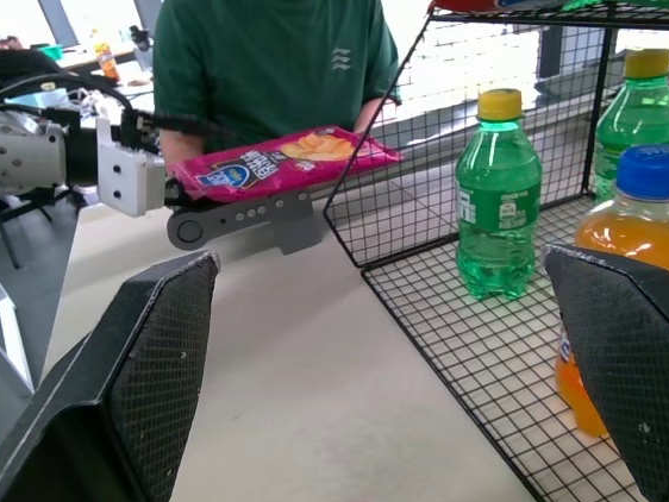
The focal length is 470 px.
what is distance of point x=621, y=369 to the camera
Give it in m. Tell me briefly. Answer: Estimated at 0.076 metres.
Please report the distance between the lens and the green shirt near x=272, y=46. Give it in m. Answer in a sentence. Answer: The green shirt near x=272, y=46 sits about 0.820 metres away.
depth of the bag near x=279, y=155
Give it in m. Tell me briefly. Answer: 0.505 metres.
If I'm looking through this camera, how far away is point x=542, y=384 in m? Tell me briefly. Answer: Approximately 0.302 metres.
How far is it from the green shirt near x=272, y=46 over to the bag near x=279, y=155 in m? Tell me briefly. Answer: Close to 0.410 metres.
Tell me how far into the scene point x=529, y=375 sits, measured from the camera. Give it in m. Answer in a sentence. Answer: It's 0.311 metres away.
